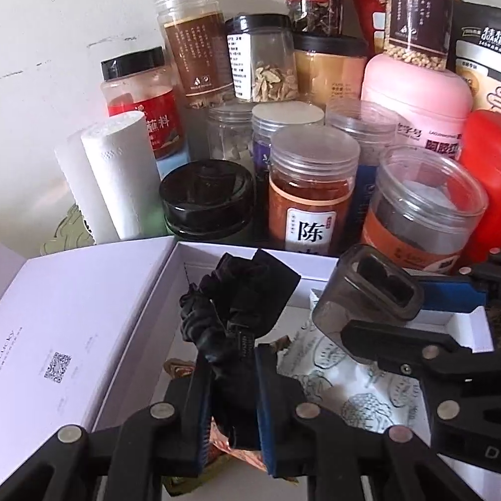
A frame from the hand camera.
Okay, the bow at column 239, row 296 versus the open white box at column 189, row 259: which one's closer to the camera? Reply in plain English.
The bow is closer.
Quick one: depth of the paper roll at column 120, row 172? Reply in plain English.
226 mm.
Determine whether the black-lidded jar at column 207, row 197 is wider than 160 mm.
No.
